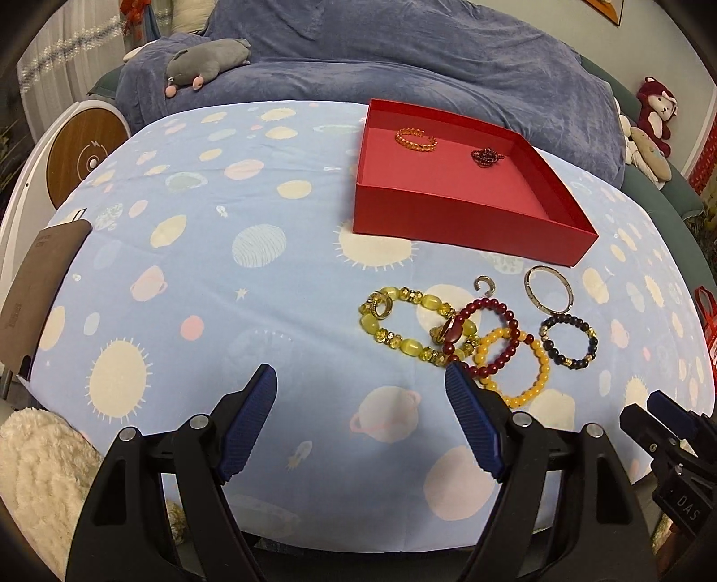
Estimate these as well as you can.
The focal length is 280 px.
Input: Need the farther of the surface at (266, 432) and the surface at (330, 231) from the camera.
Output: The surface at (330, 231).
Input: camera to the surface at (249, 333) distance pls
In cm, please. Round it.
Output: 17 cm.
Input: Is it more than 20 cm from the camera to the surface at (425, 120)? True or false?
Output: True.
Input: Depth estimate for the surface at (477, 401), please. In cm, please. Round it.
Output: 8 cm.
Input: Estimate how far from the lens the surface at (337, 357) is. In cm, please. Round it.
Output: 17 cm.
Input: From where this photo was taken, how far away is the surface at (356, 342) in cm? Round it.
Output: 17 cm.
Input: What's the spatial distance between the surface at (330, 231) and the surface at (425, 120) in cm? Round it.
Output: 26 cm.
